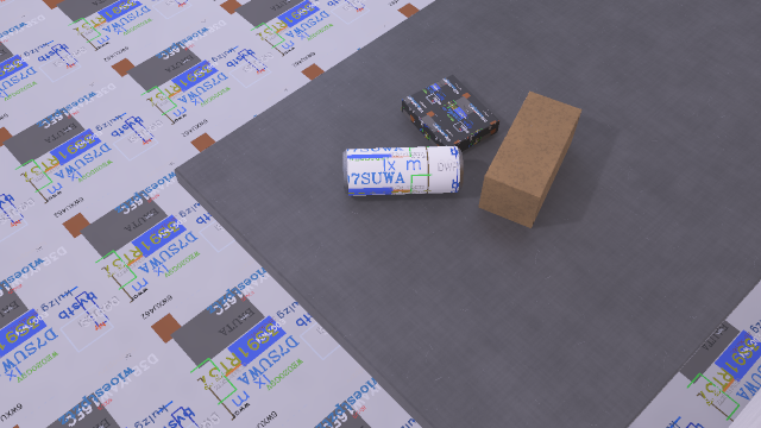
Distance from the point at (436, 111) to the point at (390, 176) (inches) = 5.2
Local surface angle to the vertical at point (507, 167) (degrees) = 90
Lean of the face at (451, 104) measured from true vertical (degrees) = 90
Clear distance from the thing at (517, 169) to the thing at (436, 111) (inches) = 0.9
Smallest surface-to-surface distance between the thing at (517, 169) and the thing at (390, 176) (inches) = 0.9
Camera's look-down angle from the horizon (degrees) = 55
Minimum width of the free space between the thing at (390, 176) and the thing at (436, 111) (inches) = 0.3
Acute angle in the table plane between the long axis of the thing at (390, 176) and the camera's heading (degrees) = 86
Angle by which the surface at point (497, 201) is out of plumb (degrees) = 0
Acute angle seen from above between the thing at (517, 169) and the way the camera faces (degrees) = 25
